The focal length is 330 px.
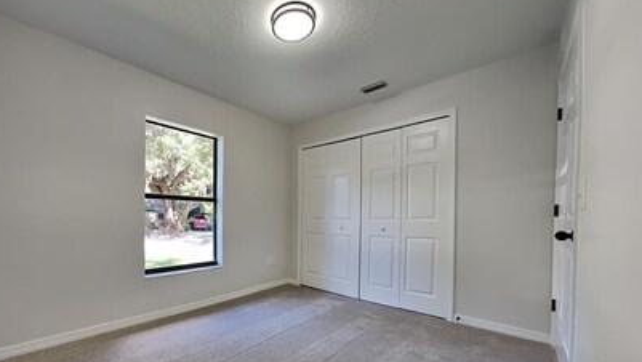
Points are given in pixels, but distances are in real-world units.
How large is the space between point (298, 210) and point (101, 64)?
2832mm

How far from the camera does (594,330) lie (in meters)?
1.47

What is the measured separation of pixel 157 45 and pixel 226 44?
0.54m

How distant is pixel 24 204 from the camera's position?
1939 mm

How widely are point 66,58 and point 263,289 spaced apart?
3139mm

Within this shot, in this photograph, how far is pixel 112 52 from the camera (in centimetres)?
241

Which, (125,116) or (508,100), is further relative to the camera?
(508,100)

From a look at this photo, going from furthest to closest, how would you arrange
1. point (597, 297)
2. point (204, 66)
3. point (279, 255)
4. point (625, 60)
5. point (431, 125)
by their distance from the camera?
point (279, 255) > point (431, 125) > point (204, 66) > point (597, 297) > point (625, 60)

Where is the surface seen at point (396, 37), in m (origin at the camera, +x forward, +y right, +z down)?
(2.60, 0.50, -1.05)

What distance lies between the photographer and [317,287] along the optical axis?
4.18 meters

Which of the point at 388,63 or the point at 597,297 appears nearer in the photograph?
the point at 597,297

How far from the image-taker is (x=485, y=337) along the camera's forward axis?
287 centimetres

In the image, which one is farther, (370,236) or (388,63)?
(370,236)

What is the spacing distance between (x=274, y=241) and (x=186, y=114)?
197cm

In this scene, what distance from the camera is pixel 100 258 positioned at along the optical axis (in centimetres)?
234

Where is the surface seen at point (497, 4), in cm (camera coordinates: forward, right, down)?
(234, 104, -110)

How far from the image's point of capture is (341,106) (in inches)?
155

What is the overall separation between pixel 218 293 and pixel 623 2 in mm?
3480

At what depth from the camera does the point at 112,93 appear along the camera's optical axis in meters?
2.50

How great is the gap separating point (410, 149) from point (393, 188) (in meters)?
0.43

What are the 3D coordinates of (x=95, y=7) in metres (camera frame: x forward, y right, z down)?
(1.91, -1.48, -1.13)

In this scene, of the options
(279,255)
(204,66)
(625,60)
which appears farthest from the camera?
(279,255)

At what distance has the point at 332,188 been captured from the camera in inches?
164
